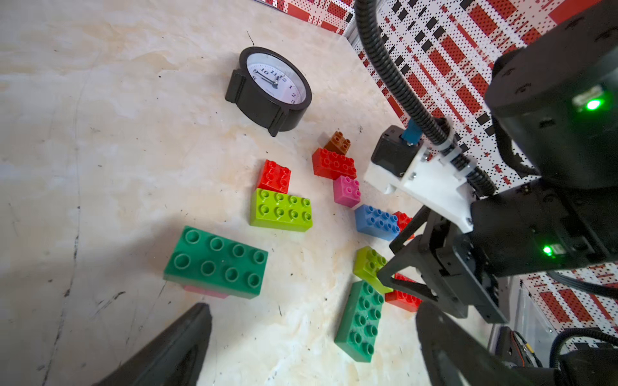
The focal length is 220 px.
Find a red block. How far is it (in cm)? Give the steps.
Pixel: (333, 165)
Edges: (312, 160), (356, 171)
Apparent size = sqrt((356 - 312)^2 + (171 - 160)^2) = 45 px
Physical size ≈ 6.5 cm
Distance = focal length * physical size / apparent size = 220 * 6.5 / 45 = 31.8 cm
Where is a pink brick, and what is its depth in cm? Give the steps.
Pixel: (346, 190)
Edges: (333, 192), (359, 191)
Apparent size = sqrt((359 - 333)^2 + (192 - 191)^2) = 26 px
Physical size ≈ 3.5 cm
Distance = focal length * physical size / apparent size = 220 * 3.5 / 26 = 29.6 cm
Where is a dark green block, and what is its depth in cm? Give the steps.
Pixel: (215, 263)
Edges: (173, 252), (262, 278)
Apparent size = sqrt((262 - 173)^2 + (278 - 252)^2) = 93 px
Physical size ≈ 6.1 cm
Distance = focal length * physical size / apparent size = 220 * 6.1 / 93 = 14.4 cm
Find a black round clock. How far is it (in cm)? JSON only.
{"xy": [271, 107], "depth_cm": 26.7}
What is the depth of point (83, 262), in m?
0.144
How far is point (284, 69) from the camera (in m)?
0.319
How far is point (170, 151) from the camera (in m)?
0.209
